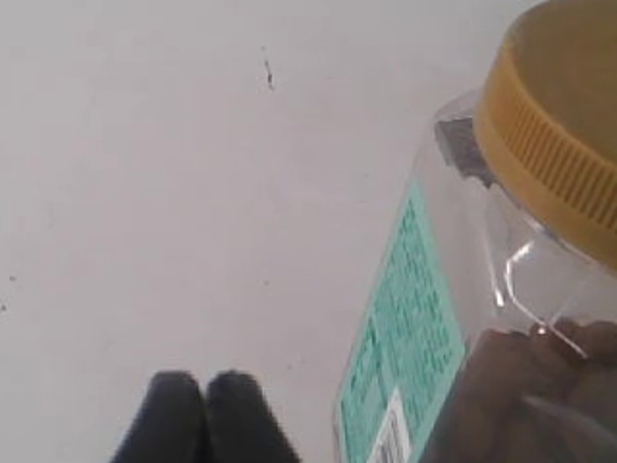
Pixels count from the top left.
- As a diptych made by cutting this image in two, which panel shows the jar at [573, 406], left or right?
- Right.
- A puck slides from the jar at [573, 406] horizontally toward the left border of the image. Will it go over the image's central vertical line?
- Yes.
